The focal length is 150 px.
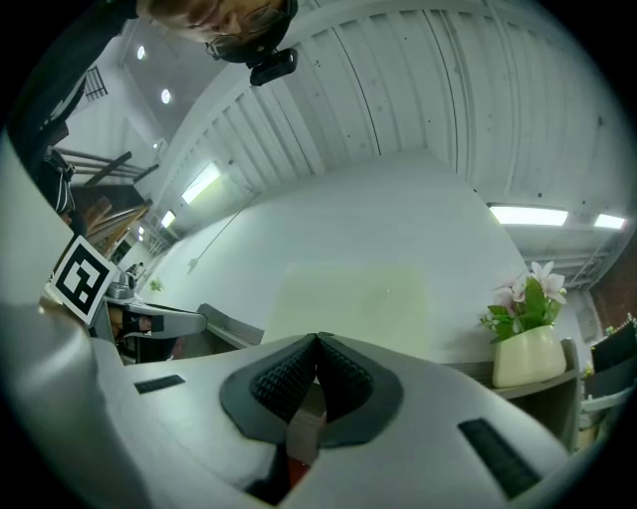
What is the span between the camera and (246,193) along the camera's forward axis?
225.2cm

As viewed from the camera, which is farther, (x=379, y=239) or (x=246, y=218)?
(x=246, y=218)

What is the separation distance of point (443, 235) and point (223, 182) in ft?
9.691

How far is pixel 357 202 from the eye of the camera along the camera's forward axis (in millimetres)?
832

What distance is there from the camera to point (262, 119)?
1.352 meters

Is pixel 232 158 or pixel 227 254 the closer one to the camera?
pixel 227 254

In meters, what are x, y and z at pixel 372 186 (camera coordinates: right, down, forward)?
(0.350, -0.450, 0.904)

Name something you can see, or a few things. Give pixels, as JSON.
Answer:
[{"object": "board", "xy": [350, 297]}]

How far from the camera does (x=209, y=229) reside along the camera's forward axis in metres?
2.089

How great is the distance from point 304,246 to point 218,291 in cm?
60.1

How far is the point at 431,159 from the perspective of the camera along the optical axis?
891mm

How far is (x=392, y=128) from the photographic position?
3.726 ft

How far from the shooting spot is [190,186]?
6.350 ft

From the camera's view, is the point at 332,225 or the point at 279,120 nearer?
the point at 332,225

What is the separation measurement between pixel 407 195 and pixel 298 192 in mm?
1012

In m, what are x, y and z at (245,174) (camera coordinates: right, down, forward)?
(-1.121, -1.225, 1.989)

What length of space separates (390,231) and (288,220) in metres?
0.707

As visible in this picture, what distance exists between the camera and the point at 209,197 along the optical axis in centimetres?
251.1
